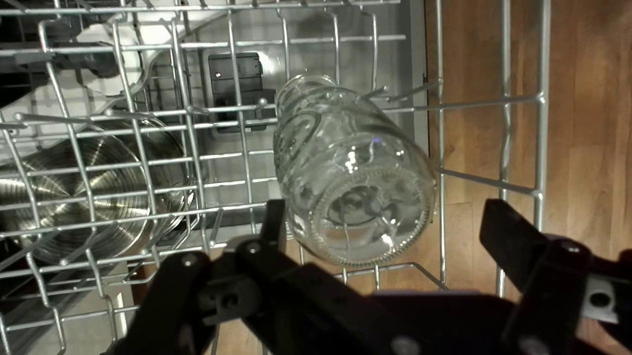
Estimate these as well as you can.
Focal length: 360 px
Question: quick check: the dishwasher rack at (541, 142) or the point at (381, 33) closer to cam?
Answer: The dishwasher rack at (541, 142) is the nearer one.

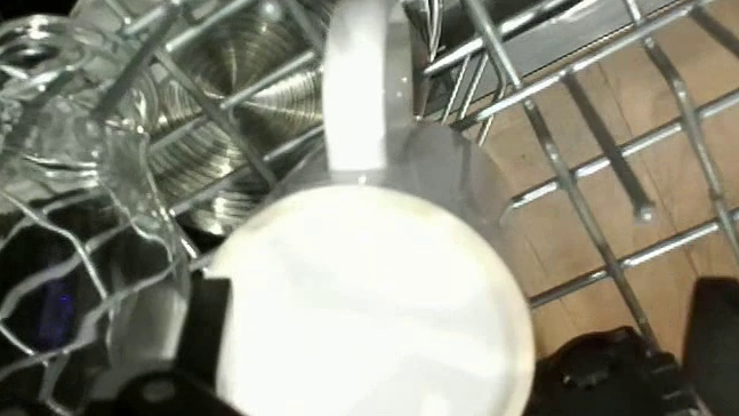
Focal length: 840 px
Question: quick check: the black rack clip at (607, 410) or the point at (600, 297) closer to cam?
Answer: The black rack clip at (607, 410) is the nearer one.

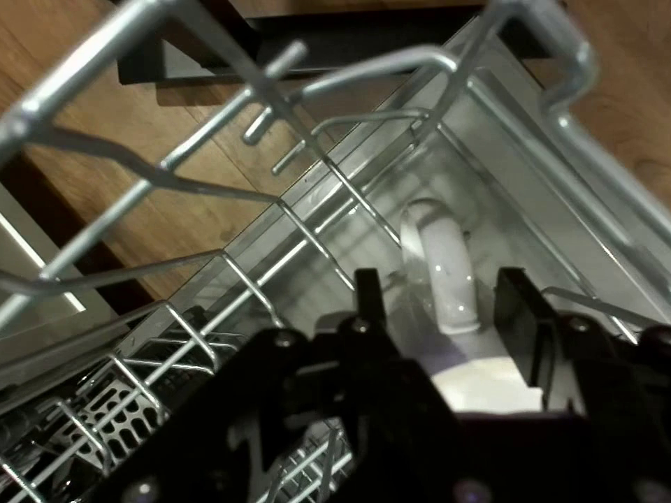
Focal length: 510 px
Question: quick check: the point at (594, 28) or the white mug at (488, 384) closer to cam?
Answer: The white mug at (488, 384) is the nearer one.

